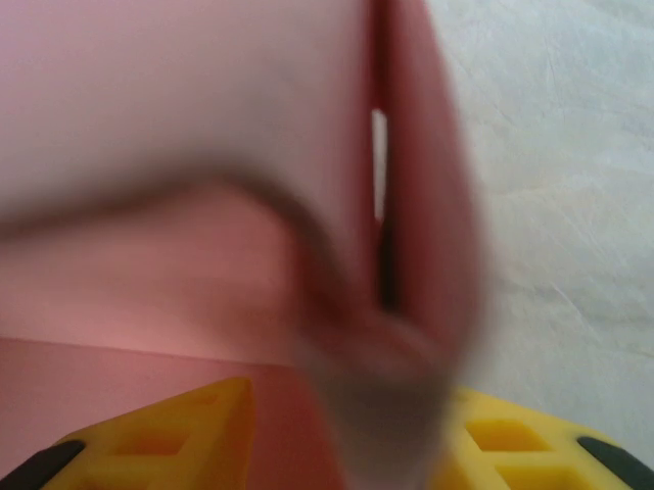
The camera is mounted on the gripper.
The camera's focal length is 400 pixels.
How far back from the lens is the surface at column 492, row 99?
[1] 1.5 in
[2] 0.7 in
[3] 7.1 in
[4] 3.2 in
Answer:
3
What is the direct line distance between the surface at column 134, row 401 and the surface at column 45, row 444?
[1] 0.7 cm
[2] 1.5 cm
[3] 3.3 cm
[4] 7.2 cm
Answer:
3
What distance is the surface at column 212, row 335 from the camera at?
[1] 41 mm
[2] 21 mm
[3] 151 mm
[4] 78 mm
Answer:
3
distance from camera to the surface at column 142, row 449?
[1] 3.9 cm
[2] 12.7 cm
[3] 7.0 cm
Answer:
3
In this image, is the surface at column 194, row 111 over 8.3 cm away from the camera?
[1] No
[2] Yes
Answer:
2
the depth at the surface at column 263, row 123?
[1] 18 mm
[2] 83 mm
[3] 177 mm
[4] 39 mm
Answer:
3
